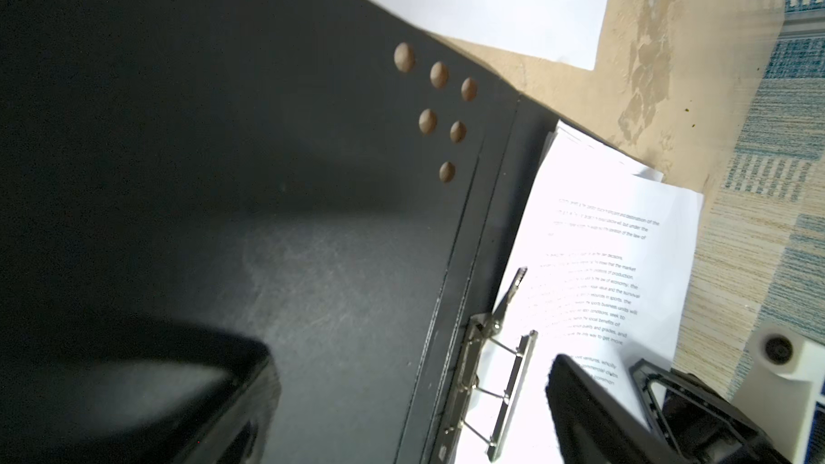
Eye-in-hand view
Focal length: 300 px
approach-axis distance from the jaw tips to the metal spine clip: 1.8 inches
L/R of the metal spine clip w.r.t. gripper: right
